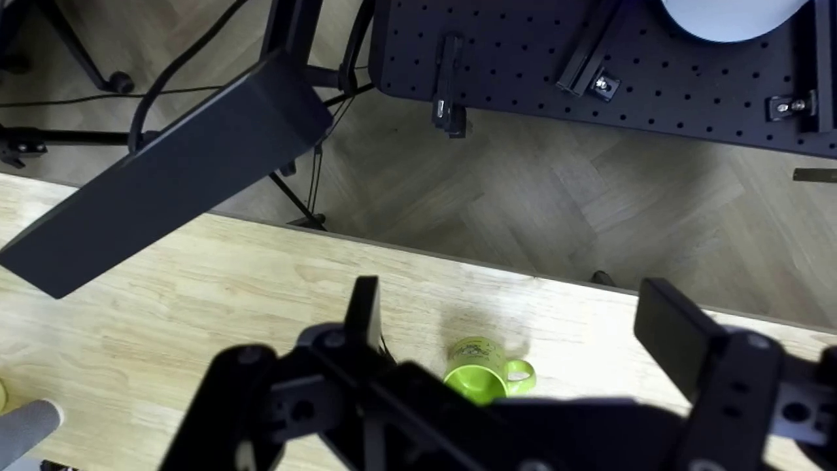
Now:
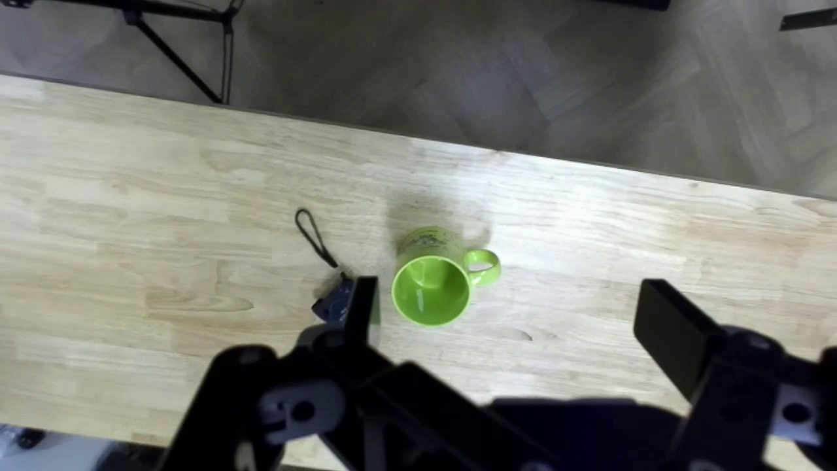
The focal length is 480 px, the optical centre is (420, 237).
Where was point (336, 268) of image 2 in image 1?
hidden
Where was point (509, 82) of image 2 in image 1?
[559, 198]
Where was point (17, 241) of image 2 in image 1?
[148, 327]
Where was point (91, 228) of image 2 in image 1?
[205, 320]
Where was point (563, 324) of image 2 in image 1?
hidden
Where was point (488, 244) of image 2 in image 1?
[526, 356]
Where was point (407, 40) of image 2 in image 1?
[467, 161]
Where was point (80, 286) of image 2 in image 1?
[188, 367]
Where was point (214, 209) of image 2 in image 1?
[301, 311]
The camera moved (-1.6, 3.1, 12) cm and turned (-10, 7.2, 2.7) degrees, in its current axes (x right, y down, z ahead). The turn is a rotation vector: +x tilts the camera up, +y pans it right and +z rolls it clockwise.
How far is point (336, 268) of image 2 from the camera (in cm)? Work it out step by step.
In image 1: hidden, so can't triangulate
Depth by eye ≈ 61.2 cm
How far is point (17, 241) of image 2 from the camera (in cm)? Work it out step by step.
In image 1: (148, 327)
Lens distortion: small
Without the rotation = (148, 327) rotated by (10, -7.2, -2.7) degrees = (72, 261)
Parallax in x = 72 − 17 = 55 px
Pixels from centre = 72 − 420 = -348 px
Depth = (focal length × move right − pixels from centre × move ahead) ÷ parallax = (480 × (-1.6) − (-348) × 12) ÷ 55 = (-768 − (-4176)) ÷ 55 = 3408 ÷ 55 = 62.0 cm
